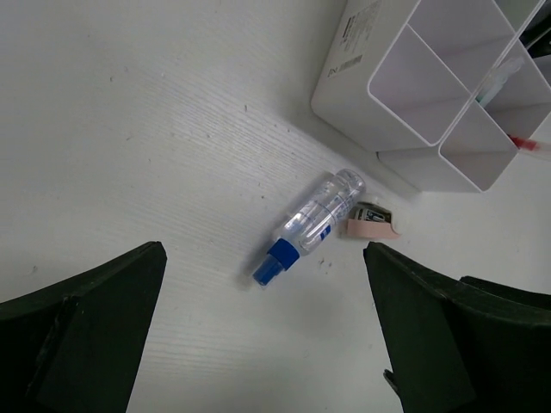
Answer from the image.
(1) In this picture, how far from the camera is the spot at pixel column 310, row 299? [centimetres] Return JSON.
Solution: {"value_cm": 31.2}
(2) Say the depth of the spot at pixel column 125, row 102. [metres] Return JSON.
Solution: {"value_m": 0.222}
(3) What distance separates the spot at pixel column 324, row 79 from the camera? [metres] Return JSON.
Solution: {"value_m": 0.293}
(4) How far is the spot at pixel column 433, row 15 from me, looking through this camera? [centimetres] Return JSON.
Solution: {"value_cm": 27.1}
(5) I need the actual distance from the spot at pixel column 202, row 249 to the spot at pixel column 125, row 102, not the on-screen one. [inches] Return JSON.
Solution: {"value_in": 4.5}
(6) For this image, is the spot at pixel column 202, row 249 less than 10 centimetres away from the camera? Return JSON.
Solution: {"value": false}
